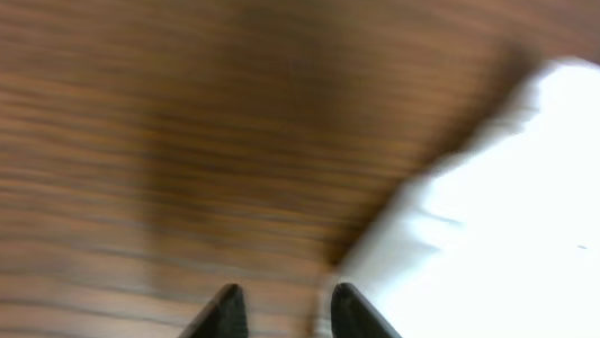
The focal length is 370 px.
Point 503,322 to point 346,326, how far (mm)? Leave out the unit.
147

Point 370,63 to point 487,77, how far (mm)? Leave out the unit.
66

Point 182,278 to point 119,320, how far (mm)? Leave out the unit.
27

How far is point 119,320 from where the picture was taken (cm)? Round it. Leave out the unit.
14

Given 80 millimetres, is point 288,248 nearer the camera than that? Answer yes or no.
No

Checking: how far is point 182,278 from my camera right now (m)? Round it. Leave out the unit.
0.14

